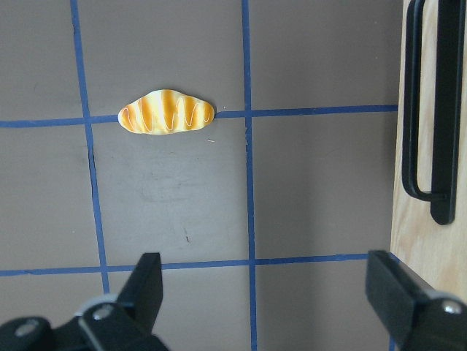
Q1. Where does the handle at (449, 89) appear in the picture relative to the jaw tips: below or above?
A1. Above

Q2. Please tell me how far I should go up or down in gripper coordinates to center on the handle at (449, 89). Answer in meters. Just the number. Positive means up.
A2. 0.081

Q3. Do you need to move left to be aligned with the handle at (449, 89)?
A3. No

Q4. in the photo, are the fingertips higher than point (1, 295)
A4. Yes

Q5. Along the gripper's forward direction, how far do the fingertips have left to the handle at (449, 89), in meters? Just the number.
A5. 0.143

